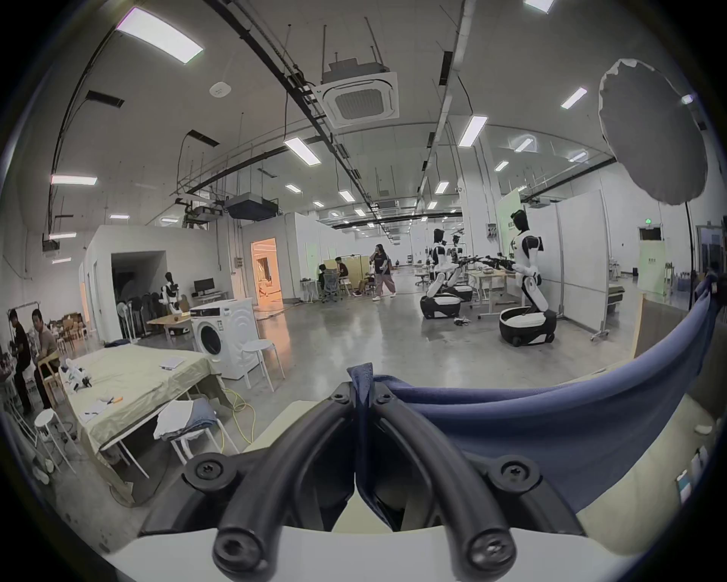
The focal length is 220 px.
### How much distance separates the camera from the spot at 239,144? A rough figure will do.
Roughly 4.8 m.

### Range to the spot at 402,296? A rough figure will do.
Roughly 6.3 m.

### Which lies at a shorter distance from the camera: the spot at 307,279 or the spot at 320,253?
The spot at 307,279.

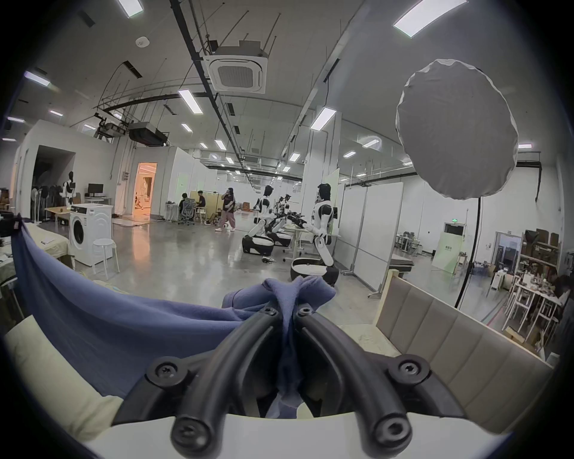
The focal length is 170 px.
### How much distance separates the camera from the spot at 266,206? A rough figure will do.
Roughly 3.7 m.

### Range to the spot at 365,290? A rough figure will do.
Roughly 2.6 m.

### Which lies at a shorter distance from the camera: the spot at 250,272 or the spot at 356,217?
The spot at 250,272.

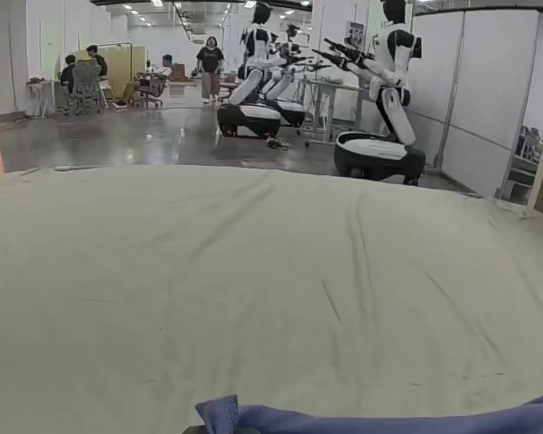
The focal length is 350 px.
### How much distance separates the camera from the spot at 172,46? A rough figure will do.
Roughly 7.2 m.

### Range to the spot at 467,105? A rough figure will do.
Roughly 3.1 m.

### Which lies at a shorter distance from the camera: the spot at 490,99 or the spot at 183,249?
The spot at 183,249.

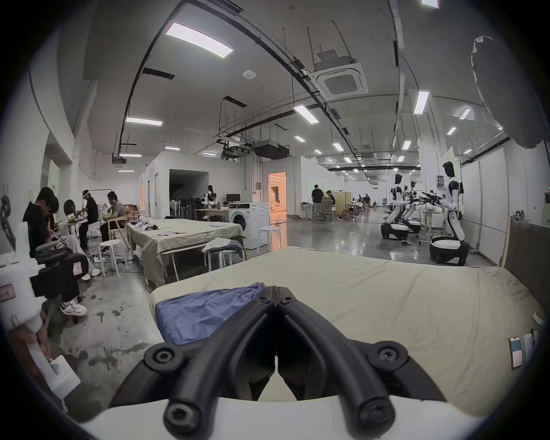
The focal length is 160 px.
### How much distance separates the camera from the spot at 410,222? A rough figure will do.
Roughly 3.7 m.

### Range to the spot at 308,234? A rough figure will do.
Roughly 4.6 m.

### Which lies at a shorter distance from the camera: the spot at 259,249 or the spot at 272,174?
The spot at 259,249.

